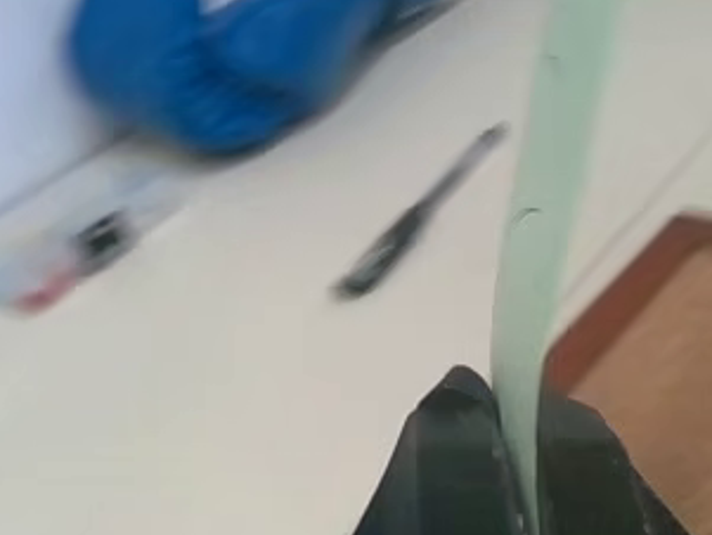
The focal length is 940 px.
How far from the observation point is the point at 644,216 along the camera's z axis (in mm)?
398

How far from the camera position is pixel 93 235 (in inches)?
21.11

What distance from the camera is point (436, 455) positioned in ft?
0.243

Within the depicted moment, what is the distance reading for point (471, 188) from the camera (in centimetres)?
46.8

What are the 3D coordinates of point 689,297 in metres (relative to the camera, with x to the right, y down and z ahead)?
(0.117, 0.010, 0.320)

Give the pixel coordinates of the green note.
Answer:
(571, 112)

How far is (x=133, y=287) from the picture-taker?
19.17 inches

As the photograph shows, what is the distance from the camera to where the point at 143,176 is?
24.43 inches

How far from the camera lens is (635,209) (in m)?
0.403

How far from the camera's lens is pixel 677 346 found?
300 millimetres
